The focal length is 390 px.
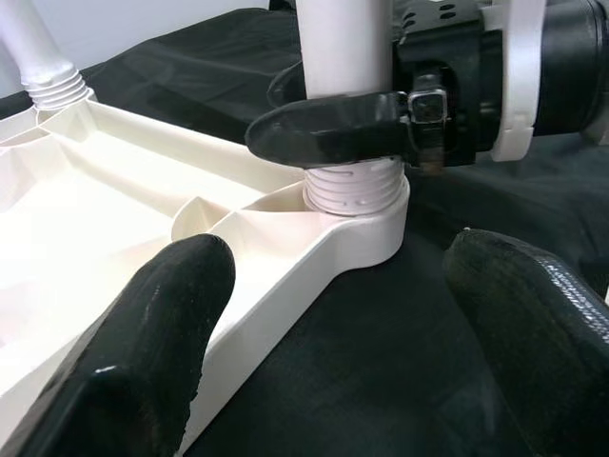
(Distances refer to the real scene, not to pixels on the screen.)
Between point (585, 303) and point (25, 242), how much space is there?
31.3 cm

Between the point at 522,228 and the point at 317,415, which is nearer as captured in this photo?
the point at 317,415

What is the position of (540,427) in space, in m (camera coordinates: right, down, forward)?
(0.040, 0.034, 0.065)

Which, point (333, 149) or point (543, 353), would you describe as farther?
point (333, 149)

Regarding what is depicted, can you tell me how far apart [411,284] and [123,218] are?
19.1cm

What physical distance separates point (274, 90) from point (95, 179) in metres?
0.187

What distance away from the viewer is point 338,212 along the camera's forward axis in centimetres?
18.9

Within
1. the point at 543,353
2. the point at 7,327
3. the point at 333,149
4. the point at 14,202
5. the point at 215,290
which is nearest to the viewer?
the point at 543,353

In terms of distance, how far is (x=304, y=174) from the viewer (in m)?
0.206

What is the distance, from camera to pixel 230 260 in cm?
10.0

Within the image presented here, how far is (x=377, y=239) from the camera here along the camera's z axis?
19.5 centimetres

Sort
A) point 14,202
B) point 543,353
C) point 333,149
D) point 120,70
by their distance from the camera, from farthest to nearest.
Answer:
point 120,70 > point 14,202 > point 333,149 > point 543,353

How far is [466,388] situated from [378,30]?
148 millimetres

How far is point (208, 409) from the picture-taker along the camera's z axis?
0.151 metres

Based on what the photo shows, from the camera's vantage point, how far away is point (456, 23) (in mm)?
132

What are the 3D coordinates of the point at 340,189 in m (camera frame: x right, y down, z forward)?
(0.016, -0.018, 0.180)

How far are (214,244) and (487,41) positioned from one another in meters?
0.114

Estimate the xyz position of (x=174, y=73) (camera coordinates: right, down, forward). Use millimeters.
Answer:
(-164, -193, 475)

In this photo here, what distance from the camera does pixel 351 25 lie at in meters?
0.137

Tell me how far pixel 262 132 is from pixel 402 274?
10.4 centimetres

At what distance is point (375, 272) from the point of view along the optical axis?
20.6 cm

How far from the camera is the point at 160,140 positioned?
0.928 ft

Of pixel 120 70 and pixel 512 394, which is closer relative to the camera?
pixel 512 394
